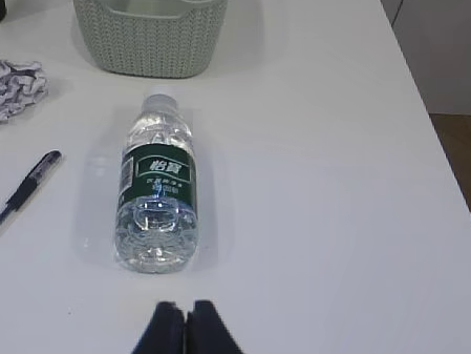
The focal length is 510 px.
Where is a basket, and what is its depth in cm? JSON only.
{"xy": [146, 26], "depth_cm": 48.1}
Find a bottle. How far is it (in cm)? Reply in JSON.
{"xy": [157, 224], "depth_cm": 35.4}
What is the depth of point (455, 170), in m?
1.478
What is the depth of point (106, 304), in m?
0.369
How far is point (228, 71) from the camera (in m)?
0.555
